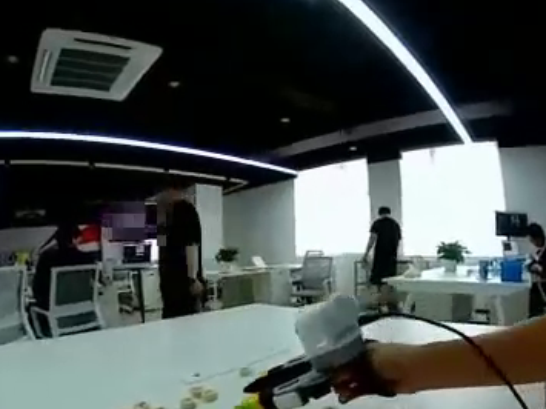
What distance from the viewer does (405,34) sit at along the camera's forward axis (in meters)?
2.38

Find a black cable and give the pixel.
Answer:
[523,406]

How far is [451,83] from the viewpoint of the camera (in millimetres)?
3086

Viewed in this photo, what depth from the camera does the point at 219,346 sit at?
764 mm

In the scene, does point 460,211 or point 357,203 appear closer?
point 460,211

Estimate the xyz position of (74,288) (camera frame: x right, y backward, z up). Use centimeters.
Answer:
(-145.4, -199.5, -52.7)

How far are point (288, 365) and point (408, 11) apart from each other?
8.623 ft

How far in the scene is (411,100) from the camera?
3.71m

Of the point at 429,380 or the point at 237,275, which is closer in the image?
the point at 429,380

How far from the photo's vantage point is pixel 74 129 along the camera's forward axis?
358.2cm

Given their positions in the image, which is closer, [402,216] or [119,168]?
[402,216]

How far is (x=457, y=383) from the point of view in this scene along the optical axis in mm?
293

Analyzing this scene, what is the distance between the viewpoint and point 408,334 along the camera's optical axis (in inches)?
30.73

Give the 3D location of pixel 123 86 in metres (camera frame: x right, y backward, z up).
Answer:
(-1.293, -2.531, 1.094)

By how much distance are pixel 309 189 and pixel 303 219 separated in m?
0.57

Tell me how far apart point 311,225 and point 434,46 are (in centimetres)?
407.4

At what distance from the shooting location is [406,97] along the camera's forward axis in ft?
11.94

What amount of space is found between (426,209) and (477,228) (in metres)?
0.85
